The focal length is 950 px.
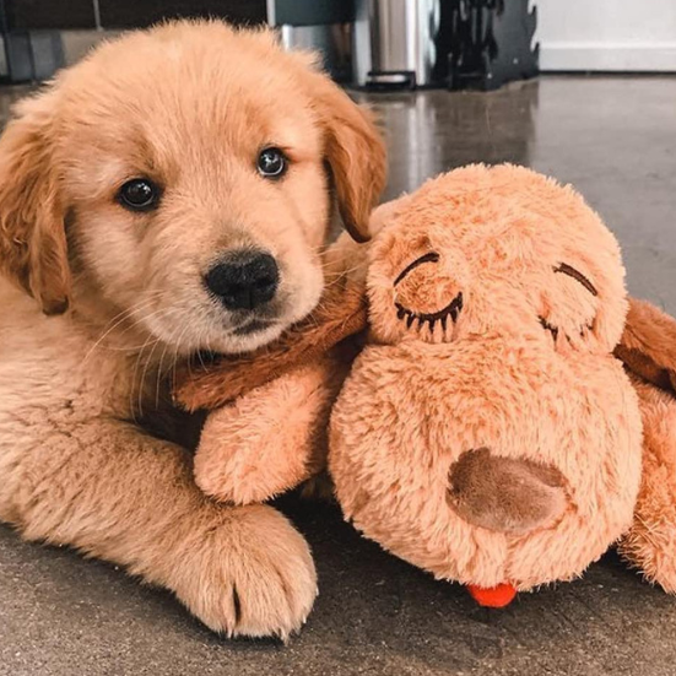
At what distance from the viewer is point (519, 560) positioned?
86 cm

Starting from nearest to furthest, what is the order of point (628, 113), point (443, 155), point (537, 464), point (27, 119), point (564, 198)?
point (537, 464) < point (564, 198) < point (27, 119) < point (443, 155) < point (628, 113)

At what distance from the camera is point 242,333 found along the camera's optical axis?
1.01 metres

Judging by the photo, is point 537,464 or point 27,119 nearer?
point 537,464

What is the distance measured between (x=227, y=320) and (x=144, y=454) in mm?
209

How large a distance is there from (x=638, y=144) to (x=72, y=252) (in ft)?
8.63

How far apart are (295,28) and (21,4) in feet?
6.66

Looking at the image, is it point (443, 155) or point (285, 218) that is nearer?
point (285, 218)

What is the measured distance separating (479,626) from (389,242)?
0.39 meters

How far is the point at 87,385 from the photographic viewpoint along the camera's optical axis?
3.79 feet

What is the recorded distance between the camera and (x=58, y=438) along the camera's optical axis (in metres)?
1.12

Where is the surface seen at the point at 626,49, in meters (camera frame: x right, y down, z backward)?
(1.76, -1.76, -5.73)

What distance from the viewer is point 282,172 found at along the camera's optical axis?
1180 millimetres

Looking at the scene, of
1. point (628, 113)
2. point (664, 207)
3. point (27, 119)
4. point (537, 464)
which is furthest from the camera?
point (628, 113)

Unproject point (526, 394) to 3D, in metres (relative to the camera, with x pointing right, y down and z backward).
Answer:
(0.17, 0.05, -0.85)

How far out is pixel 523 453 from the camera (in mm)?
838

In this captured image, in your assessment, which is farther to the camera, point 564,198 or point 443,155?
point 443,155

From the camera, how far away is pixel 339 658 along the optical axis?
88 cm

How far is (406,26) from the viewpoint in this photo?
5023mm

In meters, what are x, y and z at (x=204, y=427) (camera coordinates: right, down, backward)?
(-0.14, 0.10, -1.03)

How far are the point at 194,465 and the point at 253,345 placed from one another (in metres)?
0.15

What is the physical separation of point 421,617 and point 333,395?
245mm

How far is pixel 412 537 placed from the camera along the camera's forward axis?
886 mm
